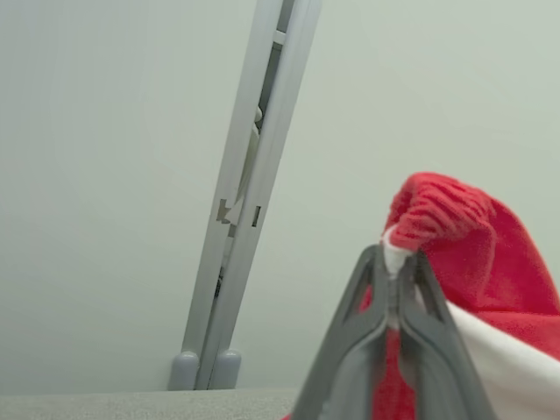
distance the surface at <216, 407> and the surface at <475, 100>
0.643 m
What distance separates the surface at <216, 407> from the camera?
0.443 m
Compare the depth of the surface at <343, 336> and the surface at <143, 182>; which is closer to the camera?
the surface at <343, 336>
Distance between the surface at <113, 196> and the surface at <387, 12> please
0.475 m
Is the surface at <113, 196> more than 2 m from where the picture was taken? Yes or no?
no
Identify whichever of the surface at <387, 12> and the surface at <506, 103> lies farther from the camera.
the surface at <506, 103>
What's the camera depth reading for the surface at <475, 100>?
0.727 m
